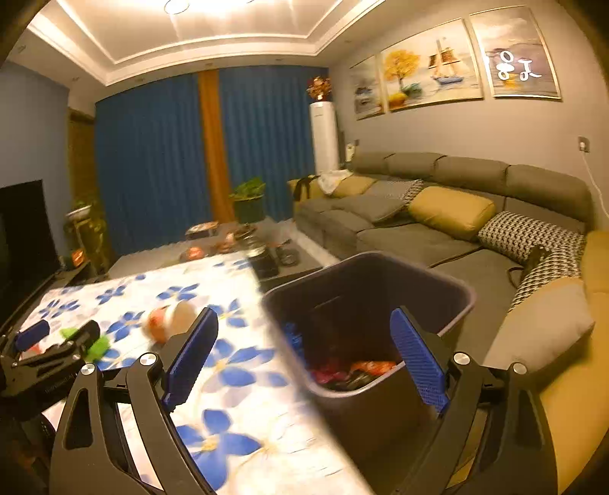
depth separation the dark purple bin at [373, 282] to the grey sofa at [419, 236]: 94.9 cm
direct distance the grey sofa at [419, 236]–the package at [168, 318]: 144.2 cm
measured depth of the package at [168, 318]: 28.0 cm
